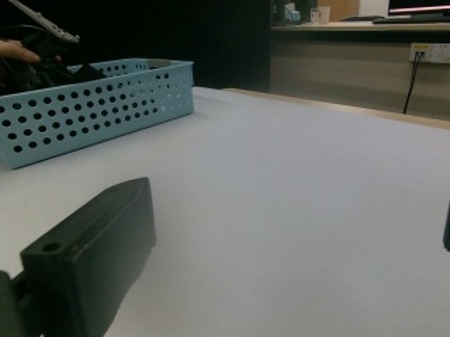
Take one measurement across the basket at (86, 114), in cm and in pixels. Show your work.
Real size ≈ 8.0 cm
Edges: (79, 85), (96, 144)
Size in the image = √((96 - 79)² + (144 - 85)²) = 61 px
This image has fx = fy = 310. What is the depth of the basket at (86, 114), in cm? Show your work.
Depth = focal length · real size / size in the image = 310 · 8.0 / 61 = 40.7 cm
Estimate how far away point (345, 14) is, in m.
1.82
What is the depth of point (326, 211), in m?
0.26
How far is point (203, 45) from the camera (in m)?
1.10
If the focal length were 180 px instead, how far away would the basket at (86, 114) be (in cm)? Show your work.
Depth = focal length · real size / size in the image = 180 · 8.0 / 61 = 23.6 cm
